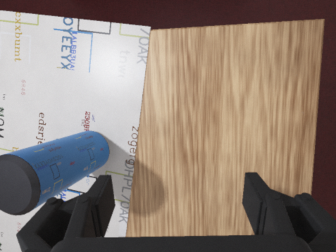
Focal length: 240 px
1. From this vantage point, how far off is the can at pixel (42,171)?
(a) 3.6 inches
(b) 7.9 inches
(b)
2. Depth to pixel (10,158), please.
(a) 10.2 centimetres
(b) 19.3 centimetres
(b)
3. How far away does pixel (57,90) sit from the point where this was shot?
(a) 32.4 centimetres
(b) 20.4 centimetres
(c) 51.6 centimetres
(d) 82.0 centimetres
(a)
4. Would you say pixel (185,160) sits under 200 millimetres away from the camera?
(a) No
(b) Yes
(a)
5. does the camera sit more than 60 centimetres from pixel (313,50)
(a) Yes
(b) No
(b)
